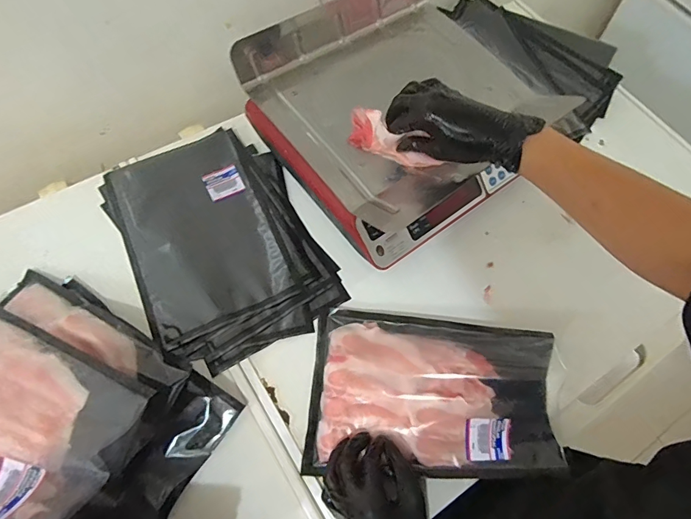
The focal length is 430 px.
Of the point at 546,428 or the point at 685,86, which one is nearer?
the point at 546,428

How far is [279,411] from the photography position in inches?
20.78

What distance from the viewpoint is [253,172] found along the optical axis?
0.677 meters

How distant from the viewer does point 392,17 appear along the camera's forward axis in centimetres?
68.2

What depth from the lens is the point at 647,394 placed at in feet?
1.718

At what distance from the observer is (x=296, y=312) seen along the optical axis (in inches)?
22.90

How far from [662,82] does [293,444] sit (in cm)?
118.9

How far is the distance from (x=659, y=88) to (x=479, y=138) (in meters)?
0.910

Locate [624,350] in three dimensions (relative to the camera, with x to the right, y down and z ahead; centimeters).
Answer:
(37.4, 12.1, 54.6)

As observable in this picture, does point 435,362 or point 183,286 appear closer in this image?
point 435,362

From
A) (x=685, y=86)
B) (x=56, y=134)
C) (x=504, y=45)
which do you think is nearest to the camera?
(x=56, y=134)

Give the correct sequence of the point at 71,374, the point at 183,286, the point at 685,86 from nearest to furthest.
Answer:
the point at 71,374, the point at 183,286, the point at 685,86

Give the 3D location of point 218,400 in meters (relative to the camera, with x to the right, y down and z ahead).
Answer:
(-0.147, 0.166, 0.516)

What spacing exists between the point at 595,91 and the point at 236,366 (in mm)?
744

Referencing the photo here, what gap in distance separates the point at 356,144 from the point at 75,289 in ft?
1.349

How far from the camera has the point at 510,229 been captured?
62.1 centimetres

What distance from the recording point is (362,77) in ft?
2.139

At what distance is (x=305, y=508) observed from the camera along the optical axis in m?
0.484

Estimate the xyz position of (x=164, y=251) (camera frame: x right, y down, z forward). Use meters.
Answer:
(-0.251, -0.011, 0.626)

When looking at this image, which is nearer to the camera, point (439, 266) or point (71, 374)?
point (71, 374)

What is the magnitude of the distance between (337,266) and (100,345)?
11.83 inches

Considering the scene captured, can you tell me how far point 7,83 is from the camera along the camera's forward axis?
632 mm

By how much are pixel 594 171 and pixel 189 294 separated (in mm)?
506
